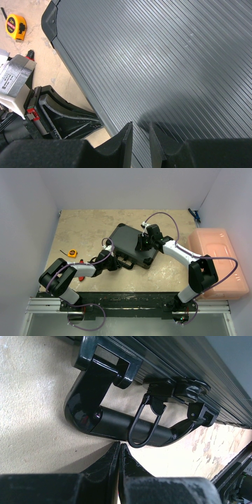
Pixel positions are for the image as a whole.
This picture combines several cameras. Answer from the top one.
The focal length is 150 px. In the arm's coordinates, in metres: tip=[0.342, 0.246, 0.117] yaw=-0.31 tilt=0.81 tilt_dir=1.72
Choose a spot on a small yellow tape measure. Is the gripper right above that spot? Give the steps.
Small yellow tape measure: at (16, 24)
Going straight down, the gripper lands at: (145, 120)
Offset right in the picture ≈ -0.382 m
Offset up in the picture ≈ 0.184 m
Picture right, in the arm's axes = (cos(yaw), sin(yaw)) = (cos(-0.31), sin(-0.31)) = (0.952, -0.305)
Picture up, in the arm's axes = (-sin(yaw), cos(yaw)) = (0.305, 0.952)
Move = offset right × picture right + offset up × picture up = -0.382 × (0.952, -0.305) + 0.184 × (0.305, 0.952) = (-0.308, 0.292) m
Goal = tip + move = (0.342, 0.246) + (-0.308, 0.292) = (0.034, 0.538) m
Distance to move = √((-0.308)² + 0.292²) = 0.424 m
Lined up (within 0.02 m)? 0.424 ≥ 0.02, so no
